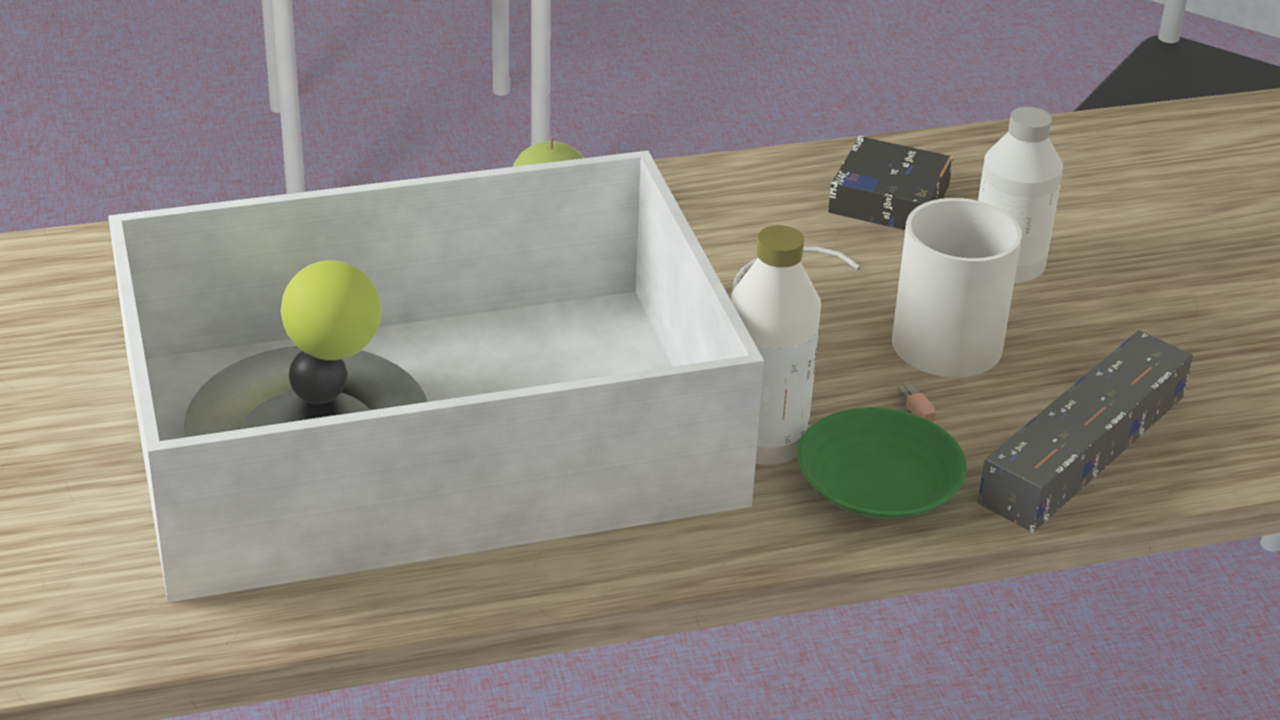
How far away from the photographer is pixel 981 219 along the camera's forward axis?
154.5 centimetres

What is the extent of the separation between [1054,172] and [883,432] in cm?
26.7

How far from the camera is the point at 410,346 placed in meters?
1.54

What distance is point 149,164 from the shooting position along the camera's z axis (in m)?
3.48

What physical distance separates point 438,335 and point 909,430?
34.8 centimetres

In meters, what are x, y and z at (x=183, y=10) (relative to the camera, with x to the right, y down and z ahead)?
(-0.829, -0.635, 3.904)

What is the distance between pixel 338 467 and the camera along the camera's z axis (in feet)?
4.27

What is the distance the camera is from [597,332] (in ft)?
5.13

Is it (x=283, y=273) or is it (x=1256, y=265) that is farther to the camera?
(x=1256, y=265)

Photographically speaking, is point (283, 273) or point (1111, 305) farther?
point (1111, 305)

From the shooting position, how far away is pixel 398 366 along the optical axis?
4.906 ft

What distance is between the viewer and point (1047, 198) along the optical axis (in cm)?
160.0

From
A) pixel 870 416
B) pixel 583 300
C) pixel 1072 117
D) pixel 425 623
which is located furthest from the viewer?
pixel 1072 117

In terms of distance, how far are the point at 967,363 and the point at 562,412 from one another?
351 mm

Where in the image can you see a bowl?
(881, 462)

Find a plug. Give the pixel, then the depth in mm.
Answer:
(916, 401), 1495 mm

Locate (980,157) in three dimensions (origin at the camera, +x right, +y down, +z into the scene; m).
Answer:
(0.283, -0.168, 1.785)

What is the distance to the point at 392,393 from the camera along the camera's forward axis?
1.48 m

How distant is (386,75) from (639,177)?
2263mm
